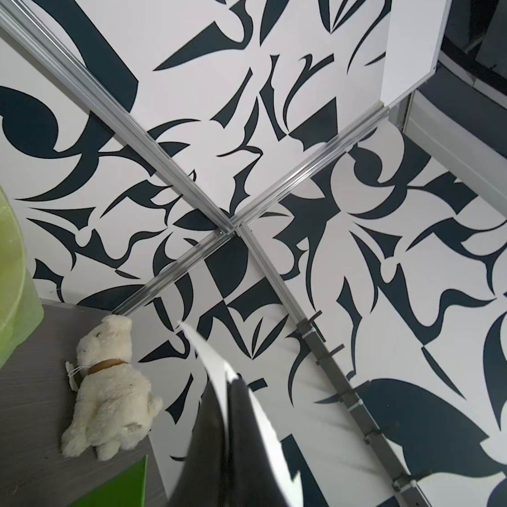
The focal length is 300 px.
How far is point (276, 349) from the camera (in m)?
0.752
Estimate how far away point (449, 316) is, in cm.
63.9
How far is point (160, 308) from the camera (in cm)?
91.8
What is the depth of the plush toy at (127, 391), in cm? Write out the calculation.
True size ~ 15.5 cm
Edges: (81, 384), (159, 397)
Size in pixels = sqrt((159 - 81)**2 + (397 - 384)**2) = 79 px
Depth = focal length * true size / size in pixels = 300 * 15.5 / 79 = 58.9 cm
